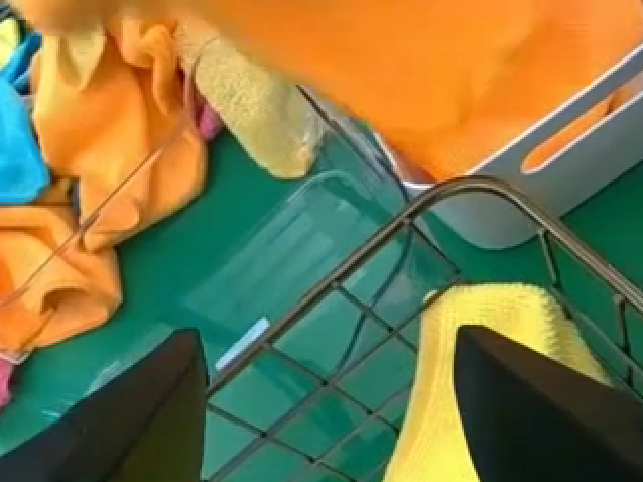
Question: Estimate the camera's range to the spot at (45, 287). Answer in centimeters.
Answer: 41.2 centimeters, roughly.

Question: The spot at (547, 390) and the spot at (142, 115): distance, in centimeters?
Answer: Around 38.8 centimeters.

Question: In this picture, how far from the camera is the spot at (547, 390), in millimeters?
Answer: I'd estimate 81 millimeters.

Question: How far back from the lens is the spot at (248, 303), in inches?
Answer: Estimated at 14.5 inches.

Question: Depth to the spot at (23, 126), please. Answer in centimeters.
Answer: Depth: 45.8 centimeters.

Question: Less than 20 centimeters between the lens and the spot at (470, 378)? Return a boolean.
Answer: true

